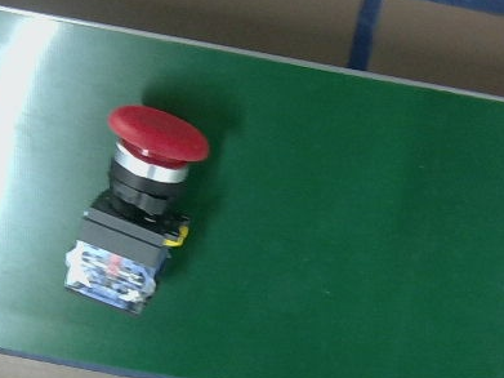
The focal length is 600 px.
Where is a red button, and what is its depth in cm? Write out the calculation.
Position in the image: (161, 138)
Opposite edges: (110, 113), (202, 159)
Size in pixels = √((202 - 110)² + (159 - 113)²) = 103 px
True size ≈ 3.8 cm
Distance from the camera = focal length · true size / size in pixels = 600 · 3.8 / 103 = 22.1 cm
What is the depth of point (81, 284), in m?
0.251
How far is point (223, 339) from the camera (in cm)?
27.5
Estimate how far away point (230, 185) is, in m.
0.253
